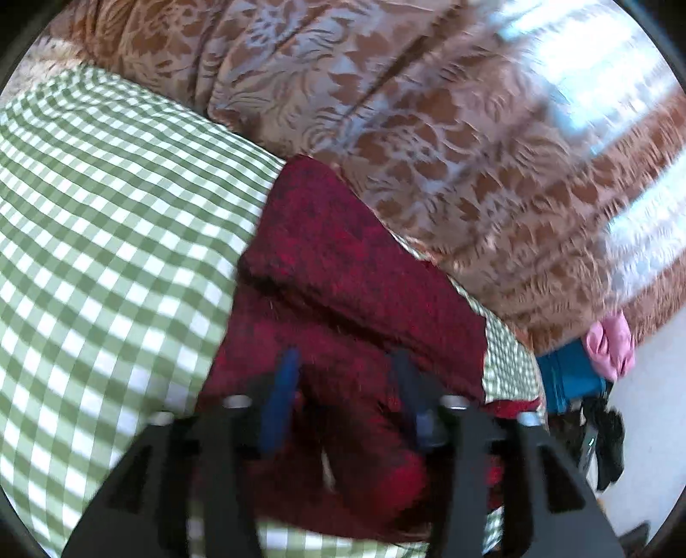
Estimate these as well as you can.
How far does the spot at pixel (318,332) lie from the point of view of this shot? roughly 217 millimetres
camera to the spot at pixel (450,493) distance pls roughly 41 millimetres
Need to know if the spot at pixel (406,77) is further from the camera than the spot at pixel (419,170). no
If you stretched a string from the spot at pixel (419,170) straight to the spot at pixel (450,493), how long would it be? roughly 431 millimetres
